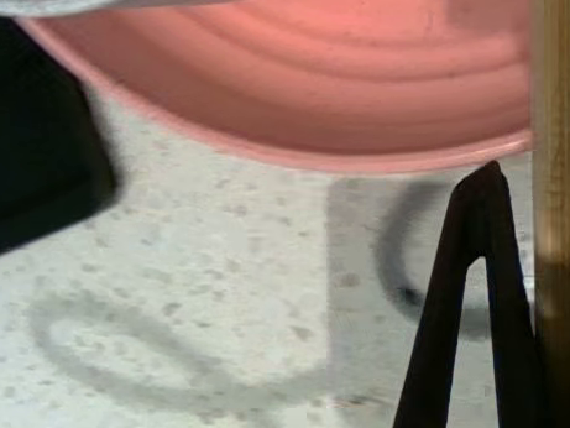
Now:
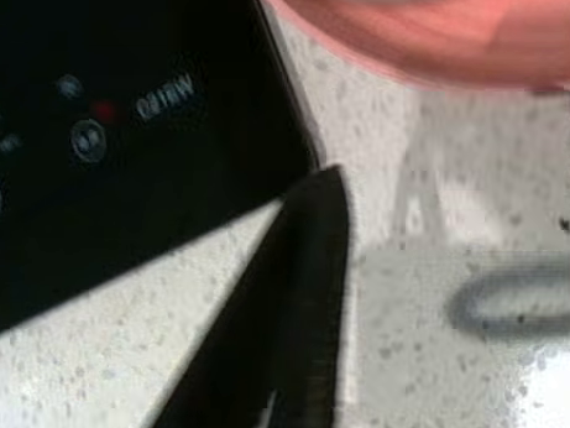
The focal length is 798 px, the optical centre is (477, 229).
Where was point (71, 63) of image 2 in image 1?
out of view
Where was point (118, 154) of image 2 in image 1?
out of view
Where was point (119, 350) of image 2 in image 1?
out of view
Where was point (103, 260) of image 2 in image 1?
out of view
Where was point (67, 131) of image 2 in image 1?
out of view
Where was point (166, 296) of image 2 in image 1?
out of view
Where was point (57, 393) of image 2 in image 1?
out of view
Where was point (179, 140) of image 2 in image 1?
out of view
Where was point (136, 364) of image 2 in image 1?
out of view
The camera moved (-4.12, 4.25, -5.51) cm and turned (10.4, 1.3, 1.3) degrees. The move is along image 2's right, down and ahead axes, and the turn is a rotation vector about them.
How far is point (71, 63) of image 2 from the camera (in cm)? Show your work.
In image 1: out of view, so can't triangulate
Depth by eye ≈ 25.7 cm
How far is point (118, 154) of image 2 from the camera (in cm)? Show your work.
In image 1: out of view, so can't triangulate
Depth by eye ≈ 25.1 cm
